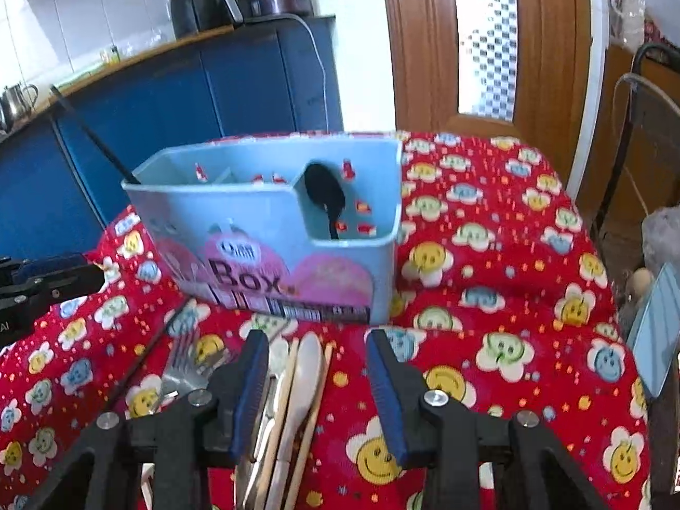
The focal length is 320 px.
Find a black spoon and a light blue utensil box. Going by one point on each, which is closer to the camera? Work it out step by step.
Black spoon: pixel (326, 198), depth: about 20.9 cm
Light blue utensil box: pixel (271, 235), depth: about 17.8 cm
Depths: 17.8 < 20.9
Answer: light blue utensil box
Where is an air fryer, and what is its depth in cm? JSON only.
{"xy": [201, 3], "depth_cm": 82.5}
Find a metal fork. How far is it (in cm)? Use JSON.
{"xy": [181, 367], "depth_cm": 20.3}
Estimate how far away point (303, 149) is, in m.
0.201
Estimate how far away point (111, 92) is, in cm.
57.5
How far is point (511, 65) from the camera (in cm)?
92.2
